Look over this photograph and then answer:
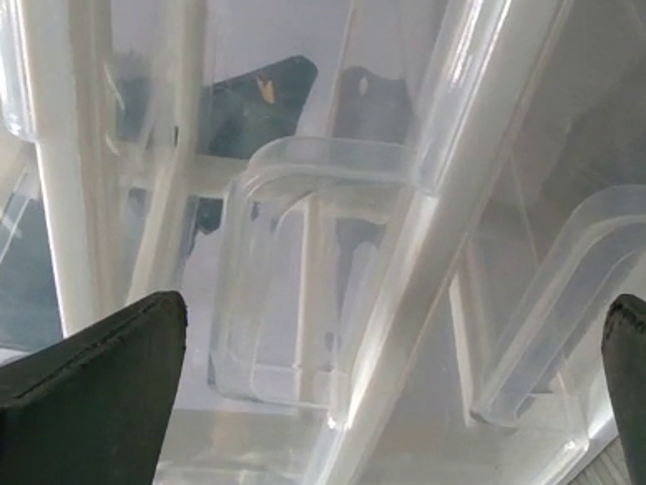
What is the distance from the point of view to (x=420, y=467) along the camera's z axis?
228 mm

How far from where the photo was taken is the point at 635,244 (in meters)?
0.155

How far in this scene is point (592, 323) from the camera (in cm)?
17.2

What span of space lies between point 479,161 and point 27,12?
2.87 inches

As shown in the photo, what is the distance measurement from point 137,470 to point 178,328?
0.032 m

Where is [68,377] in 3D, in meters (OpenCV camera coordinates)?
(-0.035, 0.019, 0.104)

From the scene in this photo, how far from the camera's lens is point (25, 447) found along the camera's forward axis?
0.092 meters

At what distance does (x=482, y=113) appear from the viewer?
113 millimetres

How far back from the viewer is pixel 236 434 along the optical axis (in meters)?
0.197

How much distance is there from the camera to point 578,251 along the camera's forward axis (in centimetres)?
16.0

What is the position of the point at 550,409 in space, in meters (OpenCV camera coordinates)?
(0.063, 0.046, 0.195)

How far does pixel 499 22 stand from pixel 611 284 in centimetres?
8.4

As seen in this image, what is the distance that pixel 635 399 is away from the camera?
124 millimetres

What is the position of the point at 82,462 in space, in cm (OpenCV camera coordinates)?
(-3.4, 3.2, 10.8)

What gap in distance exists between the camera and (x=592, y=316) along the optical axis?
170 mm
